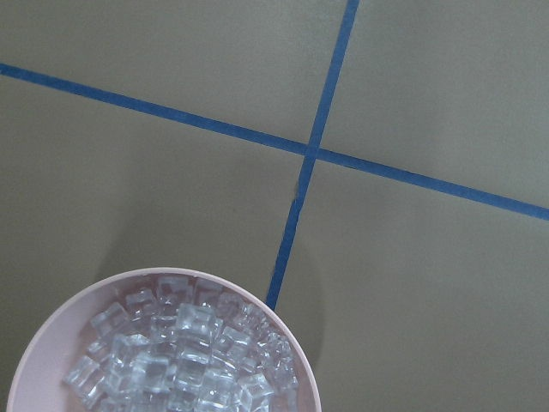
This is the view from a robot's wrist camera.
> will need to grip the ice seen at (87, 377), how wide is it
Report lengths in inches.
1.2 in
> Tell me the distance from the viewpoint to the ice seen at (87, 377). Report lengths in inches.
11.9 in
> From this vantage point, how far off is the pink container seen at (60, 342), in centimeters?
28.1 cm
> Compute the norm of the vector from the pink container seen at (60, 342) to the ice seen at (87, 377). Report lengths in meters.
0.040 m
